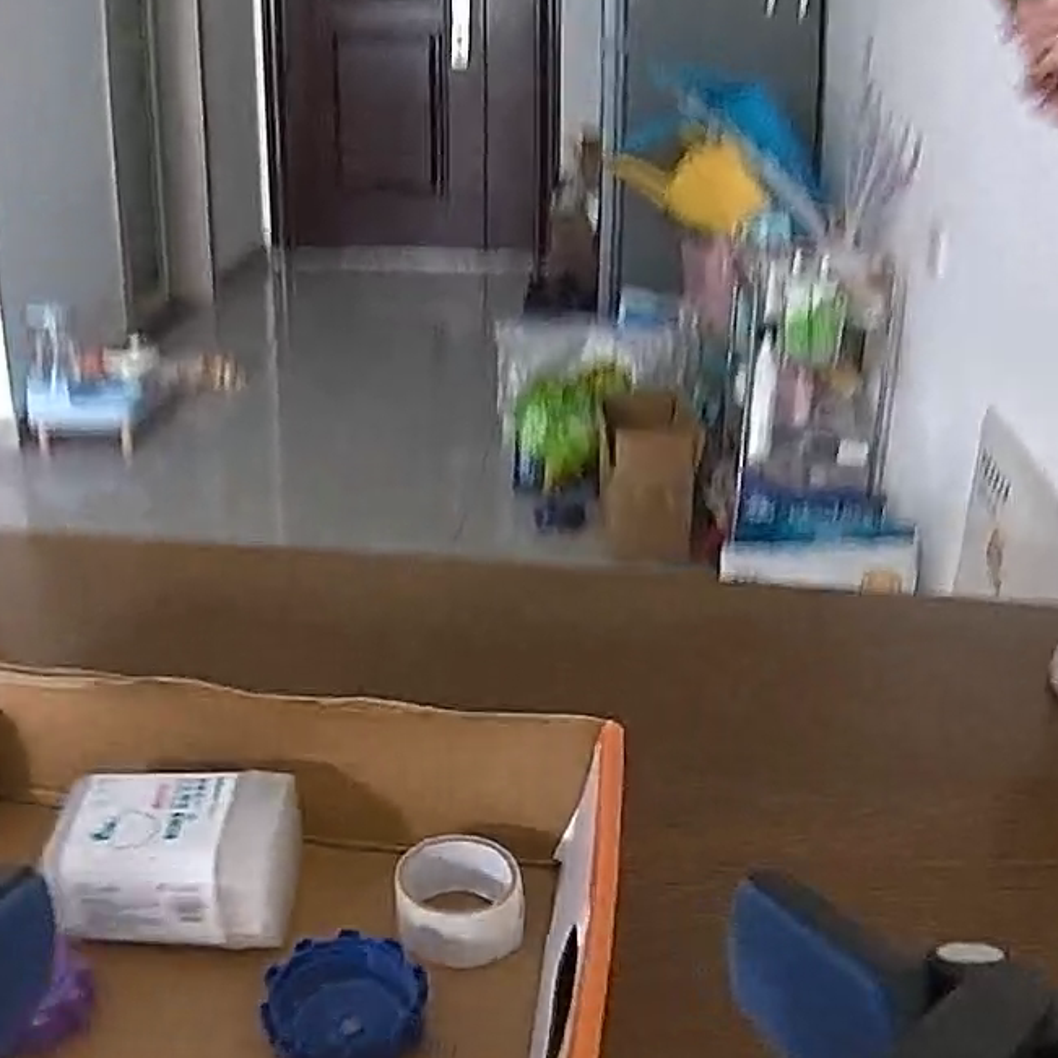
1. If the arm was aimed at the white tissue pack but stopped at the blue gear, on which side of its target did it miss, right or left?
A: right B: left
A
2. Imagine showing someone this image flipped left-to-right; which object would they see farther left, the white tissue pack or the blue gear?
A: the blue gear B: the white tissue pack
A
